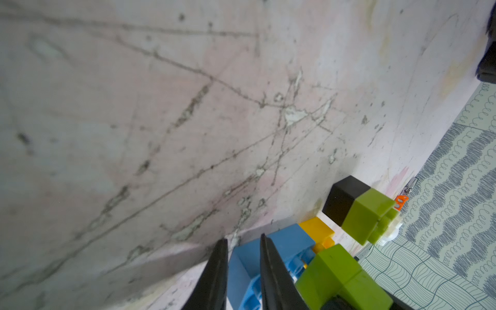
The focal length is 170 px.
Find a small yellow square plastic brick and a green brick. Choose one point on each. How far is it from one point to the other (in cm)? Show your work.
Small yellow square plastic brick: at (316, 228), depth ≈ 14.6 cm
Green brick: at (372, 203), depth ≈ 13.5 cm
Offset across the image ≈ 4.6 cm
Depth offset = 14.6 - 13.5 = 1.1 cm
Straight-line distance = sqrt(offset across the image^2 + depth offset^2) = sqrt(4.6^2 + 1.1^2) = 4.7 cm
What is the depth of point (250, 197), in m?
0.091
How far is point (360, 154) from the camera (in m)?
0.158
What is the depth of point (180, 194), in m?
0.066
